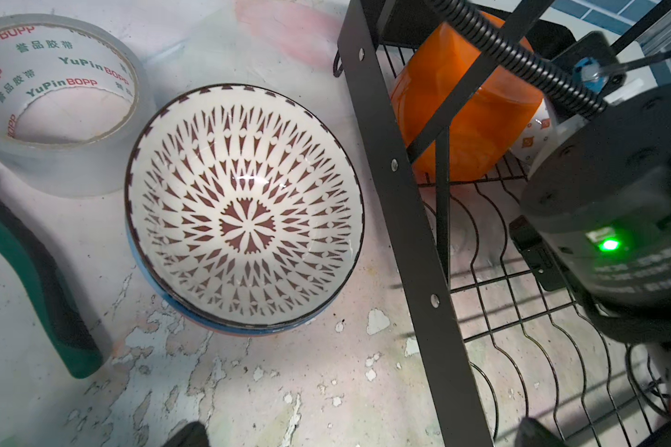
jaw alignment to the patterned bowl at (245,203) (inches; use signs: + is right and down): (-3, -1)
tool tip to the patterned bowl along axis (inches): 5
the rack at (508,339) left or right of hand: right
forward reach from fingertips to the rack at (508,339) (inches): 6
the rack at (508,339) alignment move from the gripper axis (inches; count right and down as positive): (6, 4)
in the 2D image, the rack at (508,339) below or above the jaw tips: above
